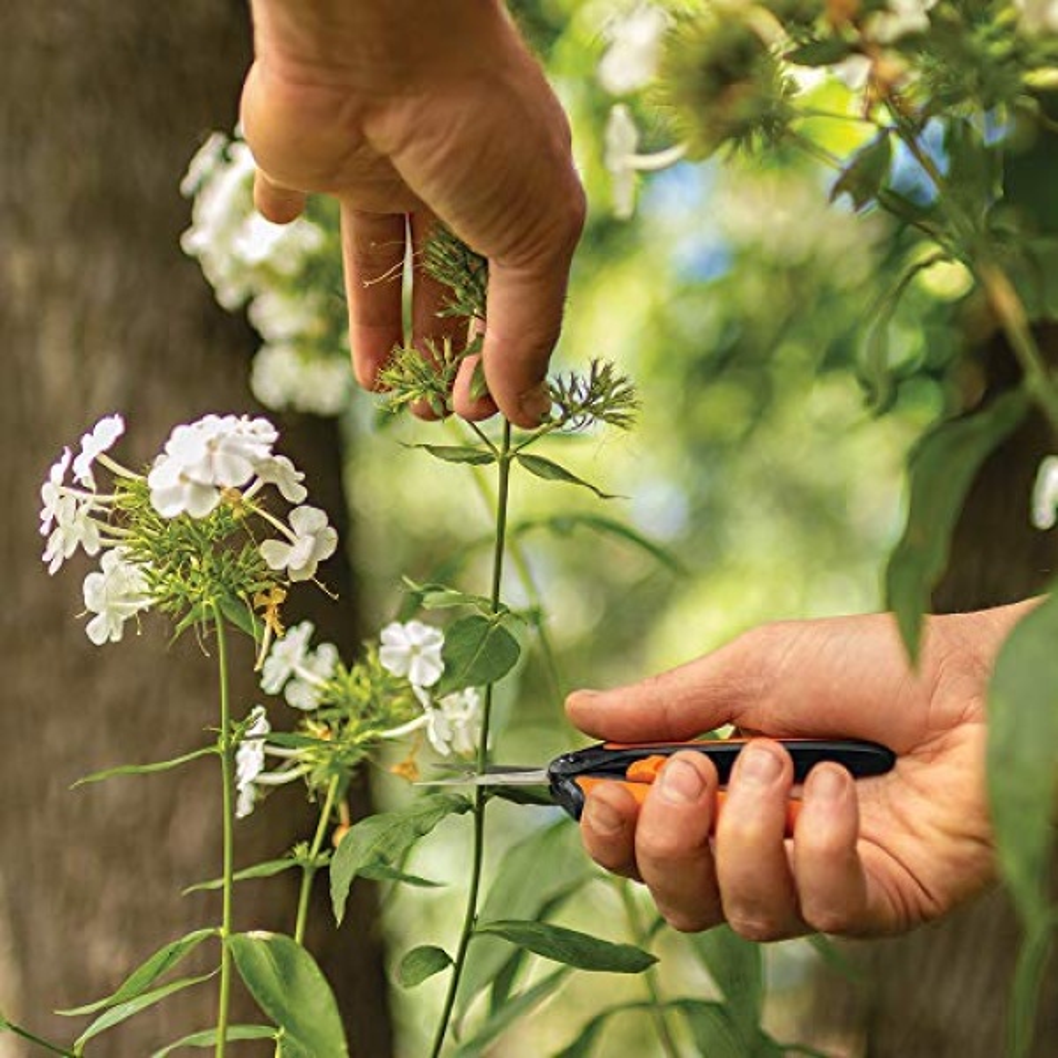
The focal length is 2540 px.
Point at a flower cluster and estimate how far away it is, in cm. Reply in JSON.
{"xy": [168, 521], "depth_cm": 83.1}
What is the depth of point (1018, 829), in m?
0.568
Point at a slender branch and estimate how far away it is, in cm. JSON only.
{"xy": [484, 750], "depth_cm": 87.4}
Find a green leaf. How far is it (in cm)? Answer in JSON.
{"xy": [942, 506], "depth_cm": 64.4}
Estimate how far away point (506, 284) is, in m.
0.799
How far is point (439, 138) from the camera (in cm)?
76.0
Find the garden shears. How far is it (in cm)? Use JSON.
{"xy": [655, 759], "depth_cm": 87.3}
